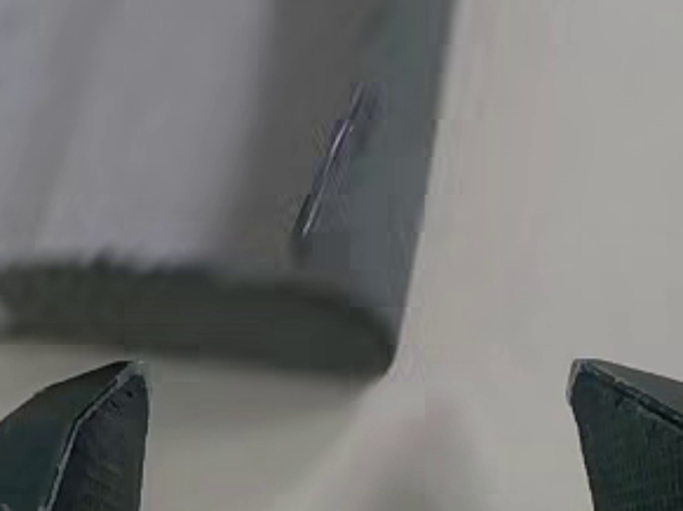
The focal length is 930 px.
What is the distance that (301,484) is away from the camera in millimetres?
129

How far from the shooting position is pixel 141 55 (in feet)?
0.560

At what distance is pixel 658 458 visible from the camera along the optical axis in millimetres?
82

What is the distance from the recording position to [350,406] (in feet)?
0.438

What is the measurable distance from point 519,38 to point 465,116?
0.018 metres

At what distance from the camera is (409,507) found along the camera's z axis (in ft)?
0.412

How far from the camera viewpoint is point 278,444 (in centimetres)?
13.2

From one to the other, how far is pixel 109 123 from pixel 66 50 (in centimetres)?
2.0

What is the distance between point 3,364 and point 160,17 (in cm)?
7.1

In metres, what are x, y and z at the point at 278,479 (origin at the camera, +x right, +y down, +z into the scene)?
(-0.009, 0.032, 0.130)

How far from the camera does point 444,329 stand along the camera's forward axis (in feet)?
0.449

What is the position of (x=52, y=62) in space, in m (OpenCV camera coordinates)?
(-0.054, -0.036, 0.172)

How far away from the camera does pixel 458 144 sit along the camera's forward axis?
0.496ft

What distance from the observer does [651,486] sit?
0.084 meters

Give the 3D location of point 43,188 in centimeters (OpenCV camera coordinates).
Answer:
(-5.2, -1.2, 16.0)
